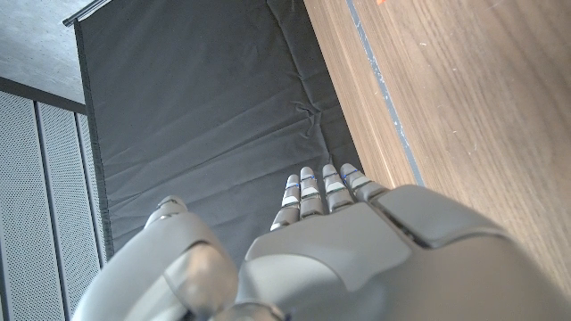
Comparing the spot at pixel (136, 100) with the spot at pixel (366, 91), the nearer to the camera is the spot at pixel (366, 91).
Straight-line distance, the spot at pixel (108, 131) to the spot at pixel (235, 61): four hundred seventy millimetres.
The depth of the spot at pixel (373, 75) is two hundred ninety-five millimetres.
